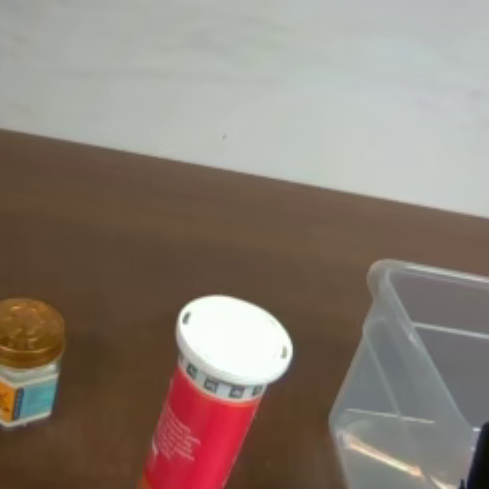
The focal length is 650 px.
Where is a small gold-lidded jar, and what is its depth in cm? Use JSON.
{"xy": [23, 323], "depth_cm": 30.0}
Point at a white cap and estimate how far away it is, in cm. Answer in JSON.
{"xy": [231, 339], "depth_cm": 18.1}
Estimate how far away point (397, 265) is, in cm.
32.6
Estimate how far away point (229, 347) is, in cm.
17.9
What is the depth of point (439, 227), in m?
0.647
